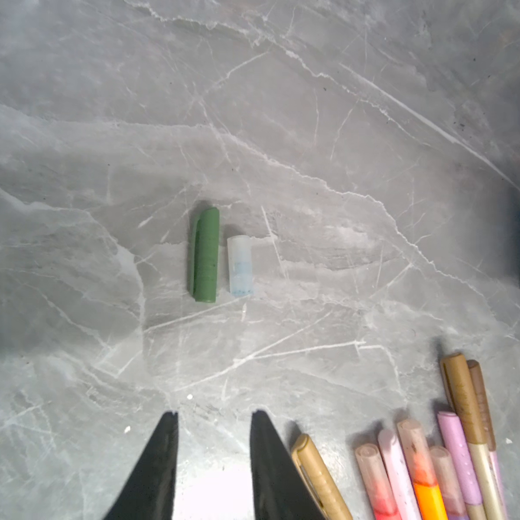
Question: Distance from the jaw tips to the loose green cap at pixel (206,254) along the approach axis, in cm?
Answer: 10.6 cm

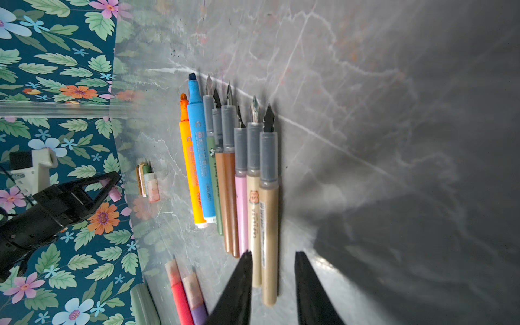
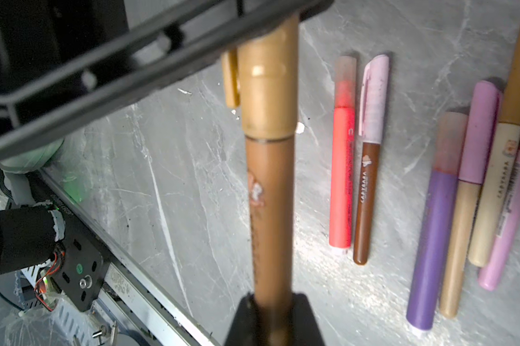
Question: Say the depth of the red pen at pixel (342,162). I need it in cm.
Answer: 22.4 cm

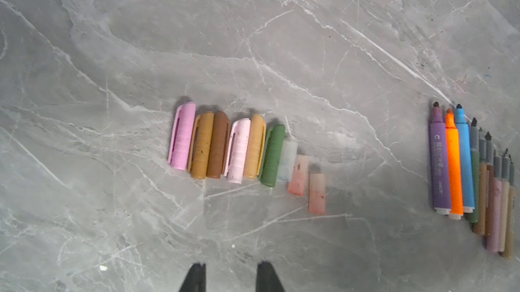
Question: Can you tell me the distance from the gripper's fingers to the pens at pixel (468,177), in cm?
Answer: 36.9 cm

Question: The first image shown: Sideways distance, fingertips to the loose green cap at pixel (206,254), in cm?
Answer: left: 0.4 cm

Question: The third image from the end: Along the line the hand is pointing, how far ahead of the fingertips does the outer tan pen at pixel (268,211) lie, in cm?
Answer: 2.2 cm

